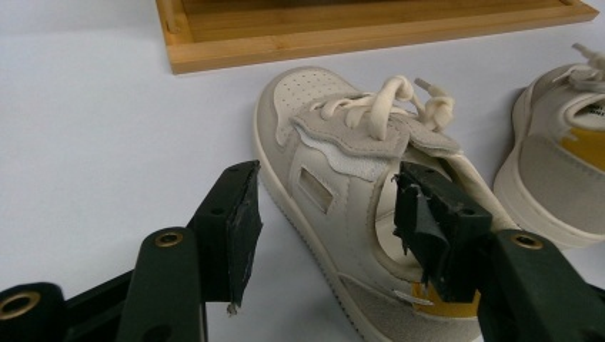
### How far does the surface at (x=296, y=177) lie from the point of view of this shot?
Close to 14.4 cm.

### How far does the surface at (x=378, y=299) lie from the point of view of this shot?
Close to 12.1 cm.

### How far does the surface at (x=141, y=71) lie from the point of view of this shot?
Close to 21.5 cm.

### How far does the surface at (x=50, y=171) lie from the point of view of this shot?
Close to 16.3 cm.

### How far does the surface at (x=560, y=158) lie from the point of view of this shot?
Close to 16.1 cm.

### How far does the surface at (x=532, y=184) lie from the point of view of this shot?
Close to 17.3 cm.

